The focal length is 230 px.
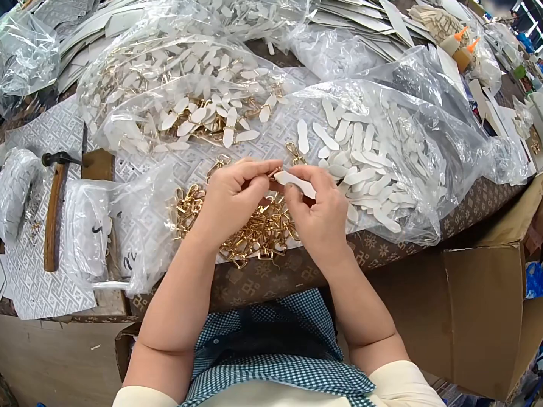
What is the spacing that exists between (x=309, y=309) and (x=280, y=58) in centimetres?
56.0

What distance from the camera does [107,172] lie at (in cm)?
33.6

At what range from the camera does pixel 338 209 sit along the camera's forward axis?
0.270 metres

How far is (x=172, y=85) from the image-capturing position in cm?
34.0

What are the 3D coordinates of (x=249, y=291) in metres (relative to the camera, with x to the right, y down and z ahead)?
(-0.033, 0.133, 0.331)

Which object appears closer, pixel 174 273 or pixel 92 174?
pixel 174 273

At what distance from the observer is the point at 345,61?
396mm

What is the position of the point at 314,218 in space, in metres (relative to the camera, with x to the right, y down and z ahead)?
(0.052, 0.018, 0.280)

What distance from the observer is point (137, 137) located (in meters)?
0.340

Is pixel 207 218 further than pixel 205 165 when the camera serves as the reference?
No

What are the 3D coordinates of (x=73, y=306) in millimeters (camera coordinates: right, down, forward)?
(-348, 188, 266)

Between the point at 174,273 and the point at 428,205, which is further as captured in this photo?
the point at 428,205

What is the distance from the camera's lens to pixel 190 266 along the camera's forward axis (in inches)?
10.04

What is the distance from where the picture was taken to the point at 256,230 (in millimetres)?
345

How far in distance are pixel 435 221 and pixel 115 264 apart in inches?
20.00

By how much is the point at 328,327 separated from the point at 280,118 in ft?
1.459

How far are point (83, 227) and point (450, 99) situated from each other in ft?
2.704

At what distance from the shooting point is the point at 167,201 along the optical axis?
0.344 m

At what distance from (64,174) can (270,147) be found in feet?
1.373

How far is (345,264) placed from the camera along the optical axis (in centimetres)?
28.2

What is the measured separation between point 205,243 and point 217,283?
104 mm
